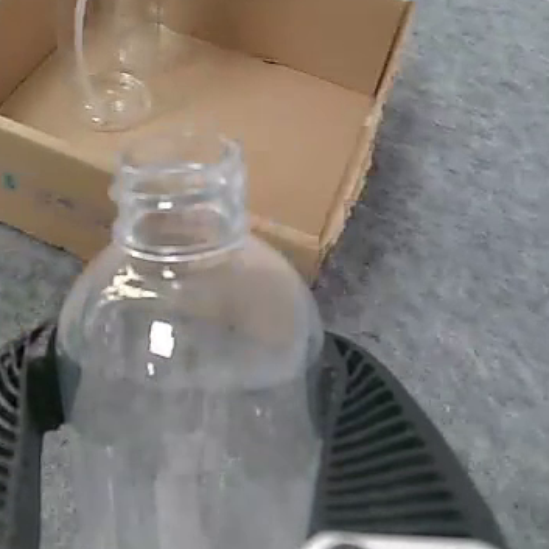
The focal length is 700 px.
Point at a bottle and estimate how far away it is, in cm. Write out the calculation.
Pixel: (188, 344)
Opposite edges: (58, 353), (319, 353)
Size in pixels = 319 - 58 = 261 px
True size ≈ 4.3 cm
Depth = focal length * true size / size in pixels = 700 * 4.3 / 261 = 11.5 cm
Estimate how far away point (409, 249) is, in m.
0.263
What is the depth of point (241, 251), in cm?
11.5
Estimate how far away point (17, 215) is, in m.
0.249
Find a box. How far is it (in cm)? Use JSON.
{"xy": [282, 61], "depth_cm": 33.4}
